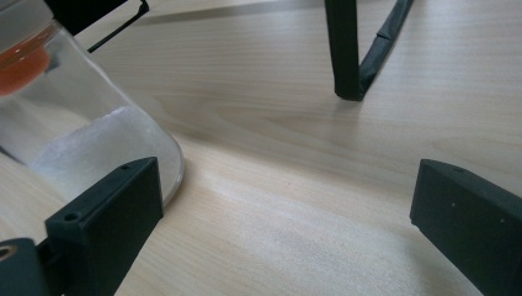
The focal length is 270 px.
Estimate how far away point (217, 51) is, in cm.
28.5
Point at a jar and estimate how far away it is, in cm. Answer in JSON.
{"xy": [76, 130], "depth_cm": 11.1}
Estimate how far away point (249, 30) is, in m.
0.294
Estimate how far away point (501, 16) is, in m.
0.181
